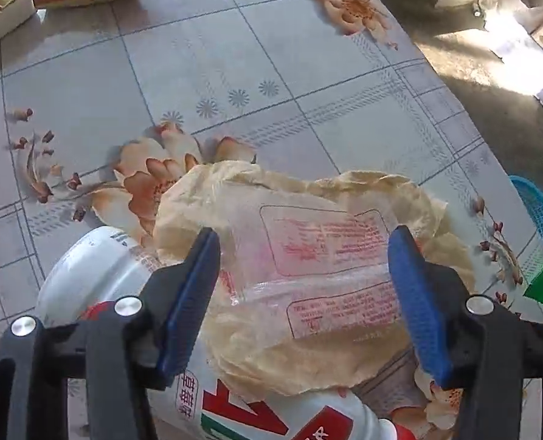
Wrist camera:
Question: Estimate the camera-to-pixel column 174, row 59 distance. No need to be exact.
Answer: 10 inches

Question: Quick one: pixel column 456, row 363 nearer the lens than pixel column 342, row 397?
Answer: yes

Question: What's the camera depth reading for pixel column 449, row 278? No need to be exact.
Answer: 3 inches

